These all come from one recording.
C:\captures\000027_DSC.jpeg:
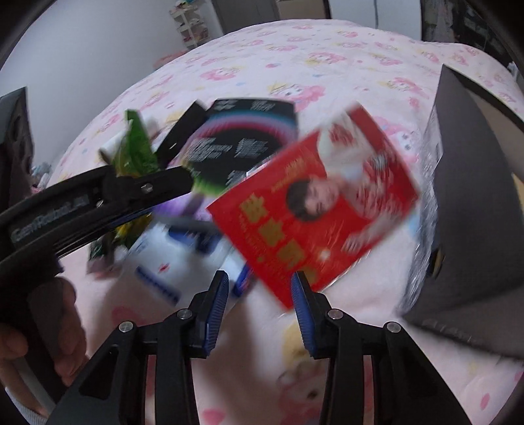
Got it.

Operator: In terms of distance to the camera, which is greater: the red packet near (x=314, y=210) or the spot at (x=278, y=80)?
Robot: spot at (x=278, y=80)
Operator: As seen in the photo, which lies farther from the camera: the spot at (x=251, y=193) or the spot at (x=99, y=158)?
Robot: spot at (x=99, y=158)
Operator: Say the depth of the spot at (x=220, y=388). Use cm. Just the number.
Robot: 11
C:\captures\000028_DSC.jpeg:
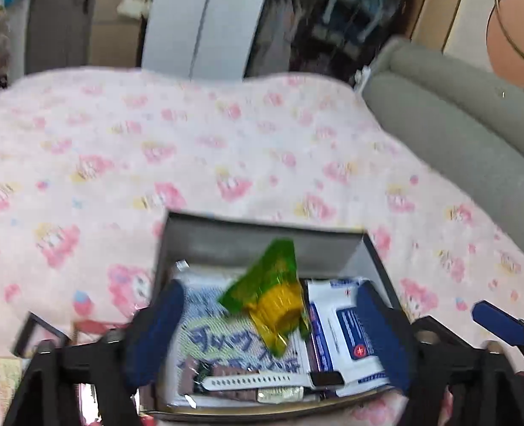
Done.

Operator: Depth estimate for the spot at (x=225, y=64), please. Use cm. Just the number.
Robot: 167
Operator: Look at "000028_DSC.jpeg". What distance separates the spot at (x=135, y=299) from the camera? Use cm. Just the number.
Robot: 31
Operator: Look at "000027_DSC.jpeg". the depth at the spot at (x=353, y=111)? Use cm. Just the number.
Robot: 12
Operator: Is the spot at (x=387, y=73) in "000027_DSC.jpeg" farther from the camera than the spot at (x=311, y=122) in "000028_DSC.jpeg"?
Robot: no
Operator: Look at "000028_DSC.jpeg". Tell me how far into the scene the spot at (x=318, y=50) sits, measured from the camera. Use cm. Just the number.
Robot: 171
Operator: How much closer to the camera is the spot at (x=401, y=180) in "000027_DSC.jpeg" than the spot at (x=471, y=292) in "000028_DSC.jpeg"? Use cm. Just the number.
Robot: 25
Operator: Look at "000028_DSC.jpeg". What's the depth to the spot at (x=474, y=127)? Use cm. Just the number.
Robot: 66
